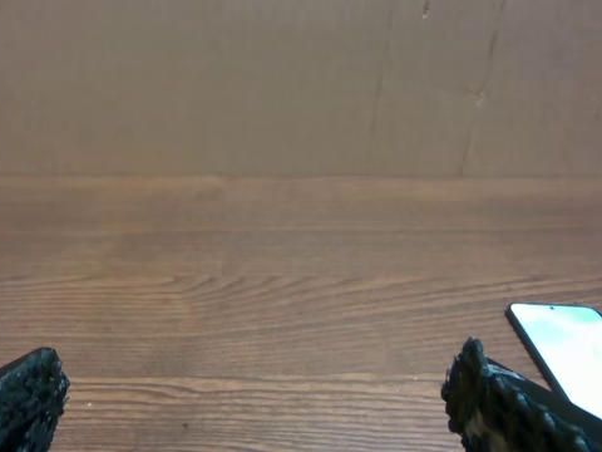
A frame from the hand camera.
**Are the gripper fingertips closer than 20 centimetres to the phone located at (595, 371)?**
Nope.

